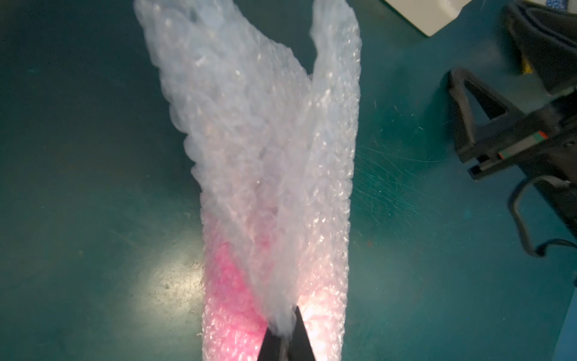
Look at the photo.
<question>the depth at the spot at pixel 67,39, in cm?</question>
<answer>Close to 11.9 centimetres.</answer>
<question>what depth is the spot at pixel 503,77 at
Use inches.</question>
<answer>Roughly 8.7 inches.</answer>
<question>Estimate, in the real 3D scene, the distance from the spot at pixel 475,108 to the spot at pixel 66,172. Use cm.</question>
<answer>Straight line: 34.9 centimetres.</answer>
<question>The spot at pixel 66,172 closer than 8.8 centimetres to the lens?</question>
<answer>Nope</answer>
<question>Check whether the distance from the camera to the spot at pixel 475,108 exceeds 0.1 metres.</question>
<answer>Yep</answer>
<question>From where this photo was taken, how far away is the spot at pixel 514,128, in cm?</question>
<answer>About 15.3 centimetres from the camera.</answer>
